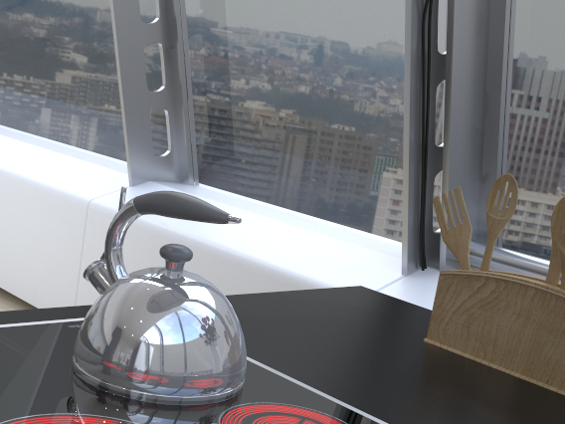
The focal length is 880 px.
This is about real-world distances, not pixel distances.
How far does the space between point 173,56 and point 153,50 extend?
18cm

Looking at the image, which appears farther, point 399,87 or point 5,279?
point 5,279

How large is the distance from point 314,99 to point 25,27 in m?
2.17

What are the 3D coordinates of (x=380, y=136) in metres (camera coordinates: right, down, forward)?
(0.35, -0.27, 3.23)

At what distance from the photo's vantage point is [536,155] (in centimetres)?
279

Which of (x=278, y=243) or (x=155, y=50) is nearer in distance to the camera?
(x=278, y=243)

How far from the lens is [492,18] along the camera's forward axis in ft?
9.03

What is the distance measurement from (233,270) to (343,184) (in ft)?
1.91

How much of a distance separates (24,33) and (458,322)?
3991mm

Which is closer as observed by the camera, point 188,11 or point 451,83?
point 451,83

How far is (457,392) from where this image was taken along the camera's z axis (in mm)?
1239

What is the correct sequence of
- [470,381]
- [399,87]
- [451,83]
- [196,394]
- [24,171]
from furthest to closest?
[24,171]
[399,87]
[451,83]
[470,381]
[196,394]

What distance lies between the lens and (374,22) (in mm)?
3114

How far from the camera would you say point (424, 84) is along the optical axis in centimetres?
271

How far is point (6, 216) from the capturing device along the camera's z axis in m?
4.29

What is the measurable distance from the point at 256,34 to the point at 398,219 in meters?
0.95

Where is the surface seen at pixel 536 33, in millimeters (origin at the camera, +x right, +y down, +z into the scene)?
(759, -533, 2691)

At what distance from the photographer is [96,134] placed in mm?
4608

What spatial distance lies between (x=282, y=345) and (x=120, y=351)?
1.18 ft

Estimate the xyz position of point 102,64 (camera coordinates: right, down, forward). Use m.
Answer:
(-0.89, -0.73, 4.39)

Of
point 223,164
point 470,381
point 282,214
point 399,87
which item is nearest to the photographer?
point 470,381

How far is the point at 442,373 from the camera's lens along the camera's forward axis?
132 centimetres

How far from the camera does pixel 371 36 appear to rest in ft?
10.3
